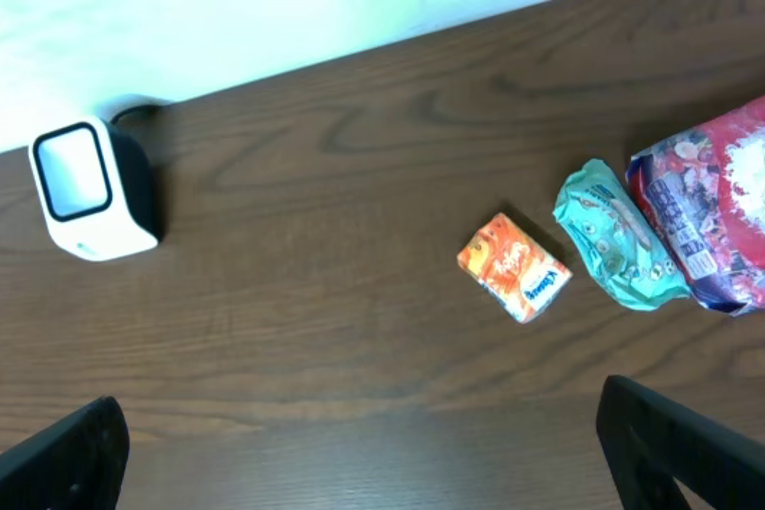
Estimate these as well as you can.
Question: Is 700 mm more than the distance from the fingertips to the teal pouch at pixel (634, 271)? (Y/N)
Answer: Y

Question: Compute the lateral displacement of the orange snack packet from the center of the fingertips. [millimeters] Roughly is fine.
Answer: About 117 mm right, I think.

Question: Along the line the hand is pointing, how far ahead of the fingertips does the orange snack packet lie? [millimeters] Roughly is fine.
Answer: I'd say 259 mm.

